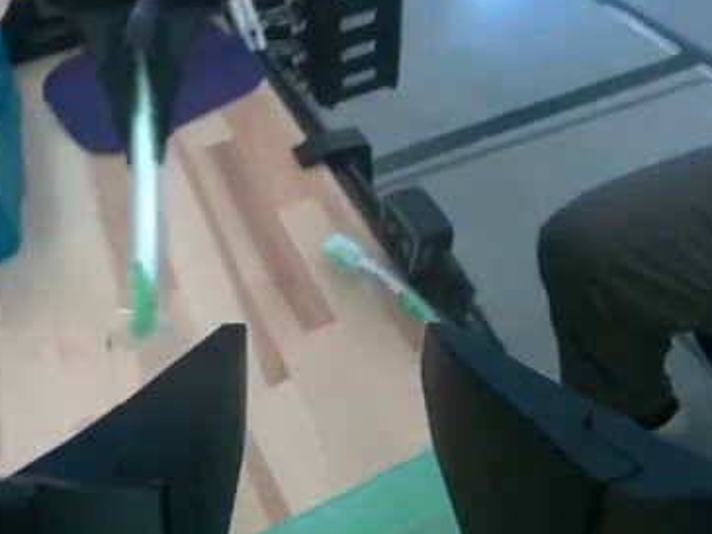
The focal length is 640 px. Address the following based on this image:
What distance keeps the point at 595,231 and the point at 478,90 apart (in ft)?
4.292

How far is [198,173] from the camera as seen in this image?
0.513 meters

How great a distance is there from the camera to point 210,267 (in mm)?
449

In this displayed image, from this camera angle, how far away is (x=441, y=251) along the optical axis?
399 mm

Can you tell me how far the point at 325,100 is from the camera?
0.843m

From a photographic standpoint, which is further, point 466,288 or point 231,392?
point 466,288

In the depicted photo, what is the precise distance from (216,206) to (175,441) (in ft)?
1.443

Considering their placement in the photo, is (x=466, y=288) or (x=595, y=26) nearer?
(x=466, y=288)

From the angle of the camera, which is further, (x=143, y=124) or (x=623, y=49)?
(x=623, y=49)

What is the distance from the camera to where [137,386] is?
1.278 ft

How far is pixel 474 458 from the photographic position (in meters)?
0.088

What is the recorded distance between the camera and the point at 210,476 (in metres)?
0.072

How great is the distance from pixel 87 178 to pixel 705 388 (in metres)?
1.212

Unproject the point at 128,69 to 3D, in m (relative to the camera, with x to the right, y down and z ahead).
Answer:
(-0.084, -0.072, 0.222)

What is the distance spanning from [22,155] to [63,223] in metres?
0.108

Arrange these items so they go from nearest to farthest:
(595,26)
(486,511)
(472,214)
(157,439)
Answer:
(157,439), (486,511), (472,214), (595,26)

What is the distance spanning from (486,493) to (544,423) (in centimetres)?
1.8

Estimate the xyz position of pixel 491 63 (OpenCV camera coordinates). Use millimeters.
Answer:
(438, -667, 2105)

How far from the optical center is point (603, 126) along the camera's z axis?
1.872 m

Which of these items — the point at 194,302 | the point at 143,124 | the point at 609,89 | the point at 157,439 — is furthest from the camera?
the point at 609,89

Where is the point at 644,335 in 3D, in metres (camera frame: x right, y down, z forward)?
(0.362, 0.086, 0.848)

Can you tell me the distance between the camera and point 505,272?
154.1 centimetres

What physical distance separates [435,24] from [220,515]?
2.399 m
